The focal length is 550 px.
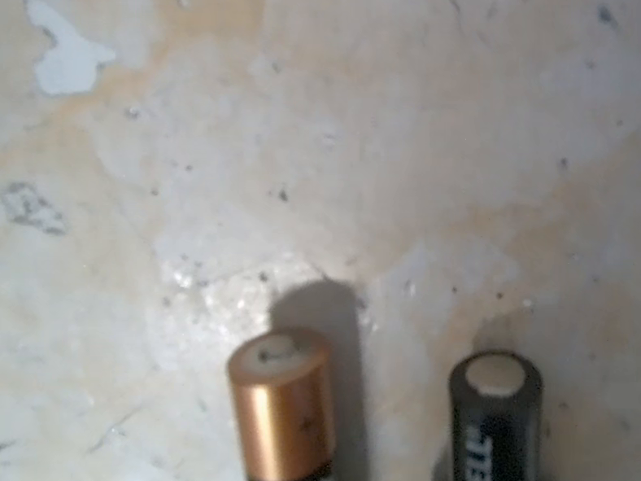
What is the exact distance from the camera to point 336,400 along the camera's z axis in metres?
0.093

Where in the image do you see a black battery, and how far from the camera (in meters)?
(497,434), 0.072 meters

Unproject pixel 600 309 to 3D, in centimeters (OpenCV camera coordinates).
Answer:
(4.2, 1.0, 7.5)

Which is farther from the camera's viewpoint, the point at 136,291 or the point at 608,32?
the point at 136,291

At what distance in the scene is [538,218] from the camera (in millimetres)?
73

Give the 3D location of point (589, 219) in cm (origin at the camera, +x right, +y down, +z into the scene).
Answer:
(3.8, -0.3, 7.1)

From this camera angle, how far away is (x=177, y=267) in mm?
92

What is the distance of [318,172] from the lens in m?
0.081

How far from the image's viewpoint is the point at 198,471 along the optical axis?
0.106 m

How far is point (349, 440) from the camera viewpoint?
3.75 inches

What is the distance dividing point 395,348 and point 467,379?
0.014m

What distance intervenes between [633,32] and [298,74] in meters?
0.045

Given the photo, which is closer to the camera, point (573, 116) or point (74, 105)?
point (573, 116)

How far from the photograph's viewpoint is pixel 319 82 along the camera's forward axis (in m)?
0.076

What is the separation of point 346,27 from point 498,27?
0.066ft

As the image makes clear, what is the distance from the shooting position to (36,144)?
0.092 m

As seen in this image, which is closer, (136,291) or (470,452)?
(470,452)
